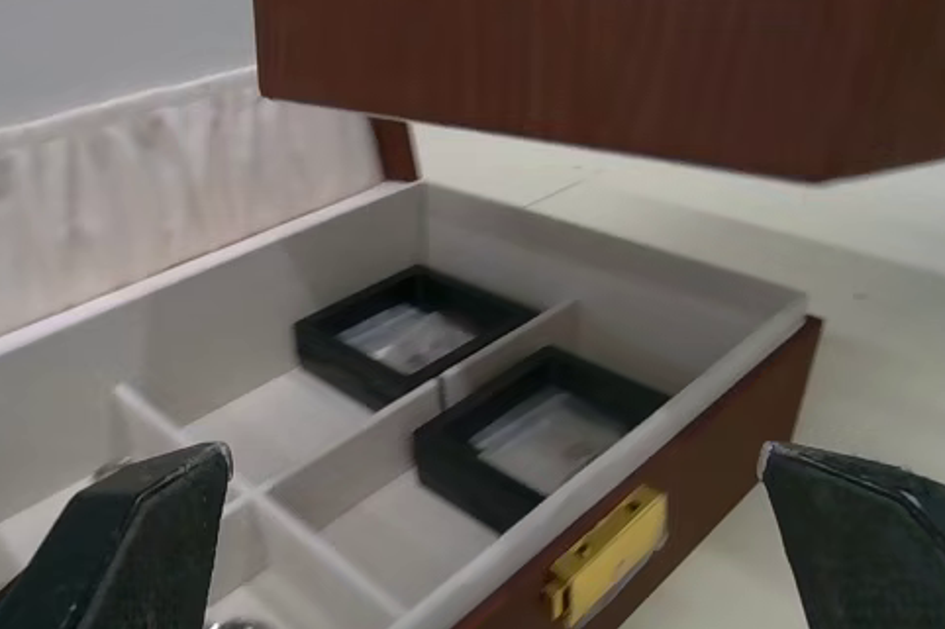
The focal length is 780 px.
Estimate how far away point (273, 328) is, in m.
0.297
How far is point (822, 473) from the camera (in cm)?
8.6
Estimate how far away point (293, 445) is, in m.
0.271
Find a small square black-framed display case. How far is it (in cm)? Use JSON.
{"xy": [483, 314], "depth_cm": 30.9}
